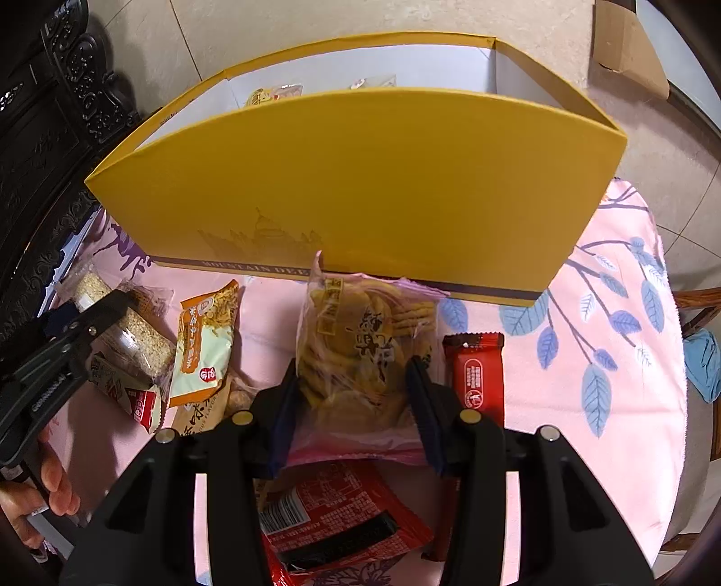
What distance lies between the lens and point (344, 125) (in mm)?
77

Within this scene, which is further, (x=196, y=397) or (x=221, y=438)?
(x=196, y=397)

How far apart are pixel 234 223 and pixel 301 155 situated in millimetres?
66

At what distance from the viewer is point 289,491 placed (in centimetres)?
10.1

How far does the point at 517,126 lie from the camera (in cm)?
6.1

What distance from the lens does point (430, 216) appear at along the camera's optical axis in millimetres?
105

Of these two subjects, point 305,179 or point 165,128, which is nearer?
point 305,179

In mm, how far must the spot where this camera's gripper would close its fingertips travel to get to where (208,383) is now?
83

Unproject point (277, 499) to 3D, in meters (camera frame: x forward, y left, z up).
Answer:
(0.099, 0.037, -0.095)

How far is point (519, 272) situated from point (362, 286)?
3.14 inches

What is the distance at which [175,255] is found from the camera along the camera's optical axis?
0.19 meters

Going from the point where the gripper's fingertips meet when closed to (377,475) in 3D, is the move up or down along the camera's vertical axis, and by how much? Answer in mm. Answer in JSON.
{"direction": "down", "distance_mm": 44}

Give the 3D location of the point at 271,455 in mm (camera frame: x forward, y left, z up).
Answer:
(67, 25, -46)

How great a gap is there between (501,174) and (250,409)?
0.382ft

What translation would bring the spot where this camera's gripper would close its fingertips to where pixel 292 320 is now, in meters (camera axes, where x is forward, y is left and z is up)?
(0.039, 0.042, 0.021)

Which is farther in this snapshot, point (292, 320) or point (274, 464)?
point (292, 320)

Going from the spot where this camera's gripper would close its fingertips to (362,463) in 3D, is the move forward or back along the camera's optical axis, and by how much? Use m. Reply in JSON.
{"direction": "back", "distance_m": 0.023}

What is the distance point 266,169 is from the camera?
9.9 cm

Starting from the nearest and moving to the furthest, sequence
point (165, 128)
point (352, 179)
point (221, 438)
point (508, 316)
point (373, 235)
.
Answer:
1. point (221, 438)
2. point (352, 179)
3. point (373, 235)
4. point (508, 316)
5. point (165, 128)

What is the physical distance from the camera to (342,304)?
0.12 m

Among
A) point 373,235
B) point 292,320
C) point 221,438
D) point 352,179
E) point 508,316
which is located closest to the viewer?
point 221,438

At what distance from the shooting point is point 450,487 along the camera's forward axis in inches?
3.92

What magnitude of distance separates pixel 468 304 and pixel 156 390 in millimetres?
218

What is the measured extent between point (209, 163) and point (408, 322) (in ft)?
0.38

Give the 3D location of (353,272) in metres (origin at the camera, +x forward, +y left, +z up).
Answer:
(0.156, 0.002, 0.013)

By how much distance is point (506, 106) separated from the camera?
57mm

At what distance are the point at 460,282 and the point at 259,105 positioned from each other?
12.6cm
